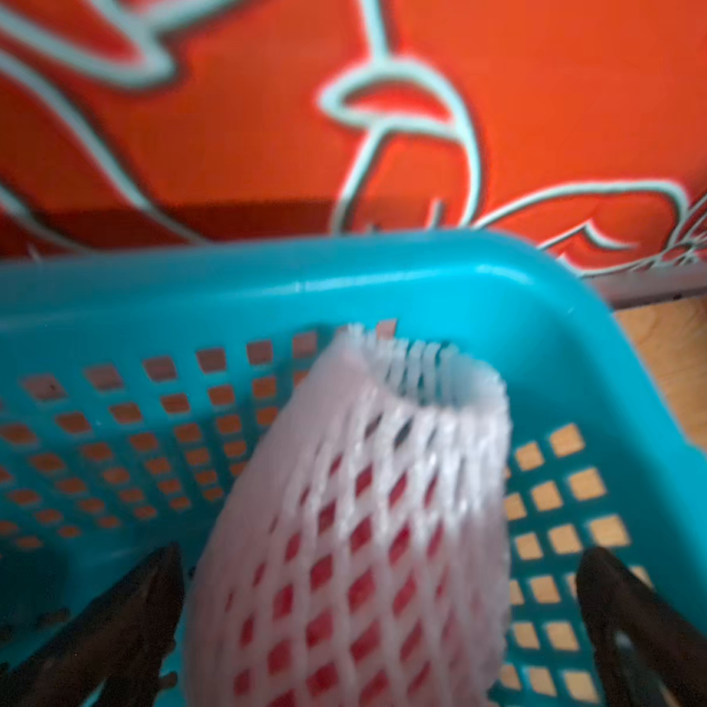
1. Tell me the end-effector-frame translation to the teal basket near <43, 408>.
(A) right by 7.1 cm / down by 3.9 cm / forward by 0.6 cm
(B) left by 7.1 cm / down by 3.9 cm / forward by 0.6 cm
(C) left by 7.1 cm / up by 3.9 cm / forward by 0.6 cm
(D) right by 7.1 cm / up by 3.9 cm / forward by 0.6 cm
C
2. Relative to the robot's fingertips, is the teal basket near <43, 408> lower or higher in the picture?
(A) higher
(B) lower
A
